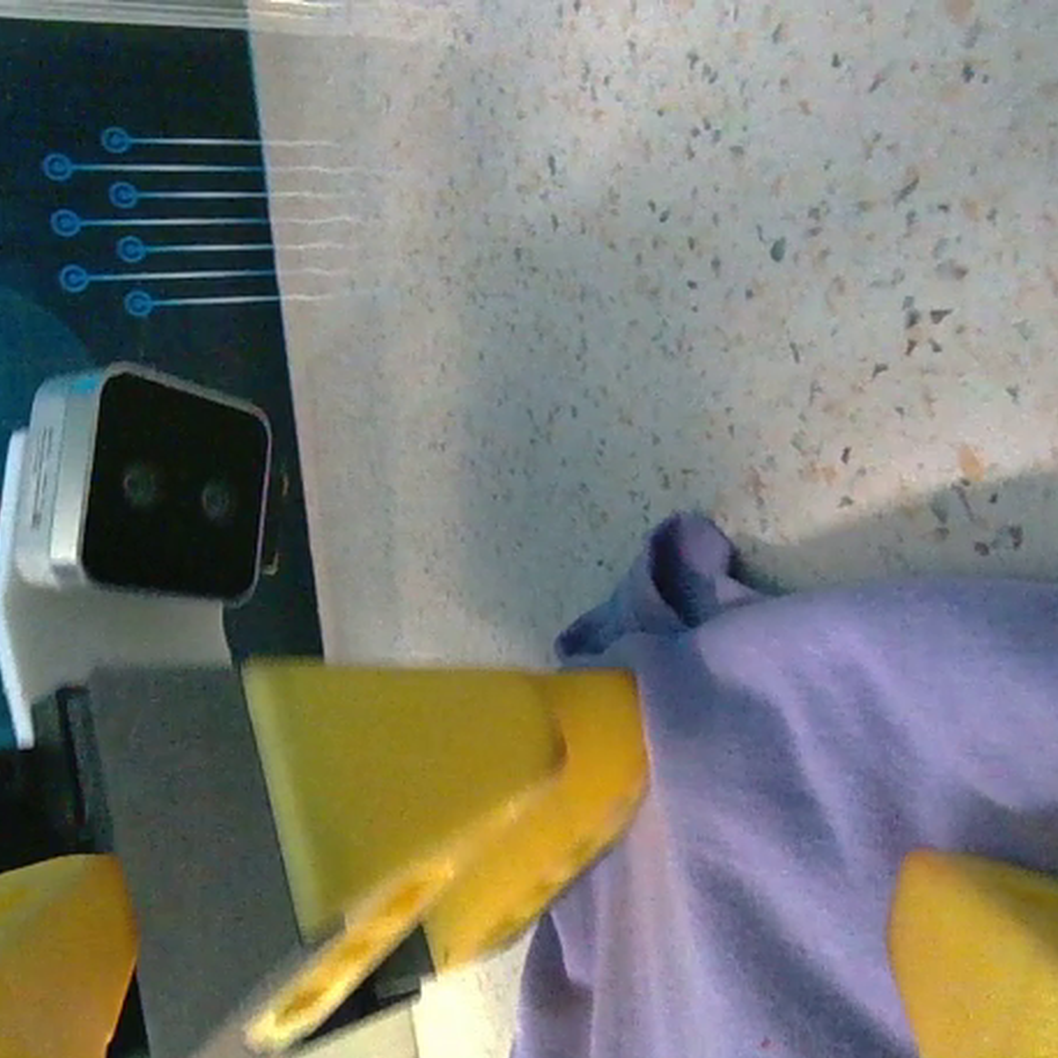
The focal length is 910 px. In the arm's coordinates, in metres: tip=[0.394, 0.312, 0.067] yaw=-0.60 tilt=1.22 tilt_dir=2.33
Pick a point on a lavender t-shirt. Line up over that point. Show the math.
Lavender t-shirt: at (864, 741)
Going straight down, the gripper lands at: (870, 813)
Gap right in the image ≈ -0.003 m
Gap up in the image ≈ 0.008 m
Image right, in the arm's axes = (cos(yaw), sin(yaw)) = (cos(-0.60), sin(-0.60)) = (0.825, -0.565)
Image up, in the arm's axes = (-sin(yaw), cos(yaw)) = (0.565, 0.825)
Move = gap right × image right + gap up × image up = -0.003 × (0.825, -0.565) + 0.008 × (0.565, 0.825) = (0.002, 0.008) m
New position = tip + move = (0.394, 0.312) + (0.002, 0.008) = (0.396, 0.320) m
Length of the move = √(0.002² + 0.008²) = 0.008 m
Lined up to begin with (within 0.02 m)? 0.008 < 0.02, so yes
